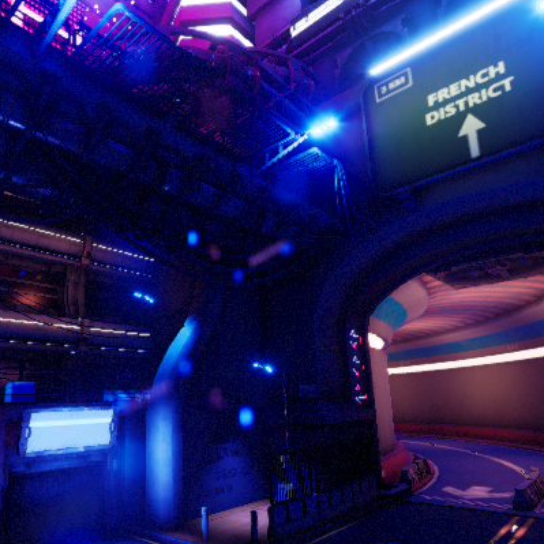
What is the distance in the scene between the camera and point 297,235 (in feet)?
63.6

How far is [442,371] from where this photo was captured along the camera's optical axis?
53699 mm

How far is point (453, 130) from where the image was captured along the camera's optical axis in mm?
18265

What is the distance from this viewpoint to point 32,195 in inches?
459

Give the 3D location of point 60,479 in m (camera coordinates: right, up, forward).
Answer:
(-7.85, -7.71, 14.64)

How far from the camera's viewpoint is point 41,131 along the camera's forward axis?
10.1 meters

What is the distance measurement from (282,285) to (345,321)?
3.69 metres

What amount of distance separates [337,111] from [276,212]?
6838 millimetres

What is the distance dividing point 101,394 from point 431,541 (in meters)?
12.8

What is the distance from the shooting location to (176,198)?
14.3m

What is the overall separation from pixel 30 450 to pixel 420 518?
1491 cm

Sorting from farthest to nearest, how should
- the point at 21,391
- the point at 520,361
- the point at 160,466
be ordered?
the point at 520,361, the point at 160,466, the point at 21,391

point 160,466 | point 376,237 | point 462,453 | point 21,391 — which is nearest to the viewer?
point 21,391

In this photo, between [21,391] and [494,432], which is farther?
[494,432]

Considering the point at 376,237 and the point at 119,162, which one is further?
the point at 376,237

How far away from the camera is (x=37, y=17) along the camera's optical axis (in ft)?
74.9

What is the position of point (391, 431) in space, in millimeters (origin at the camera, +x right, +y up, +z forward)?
(7685, -10568, 28892)

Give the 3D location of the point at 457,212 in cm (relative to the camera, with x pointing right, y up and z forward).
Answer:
(748, 233, 1954)

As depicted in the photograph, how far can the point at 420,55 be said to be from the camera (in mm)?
19775

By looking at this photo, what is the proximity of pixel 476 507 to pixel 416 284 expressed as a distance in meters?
11.9

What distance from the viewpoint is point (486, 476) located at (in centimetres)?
2635

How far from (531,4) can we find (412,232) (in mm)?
8644

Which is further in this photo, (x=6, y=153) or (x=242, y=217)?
(x=242, y=217)
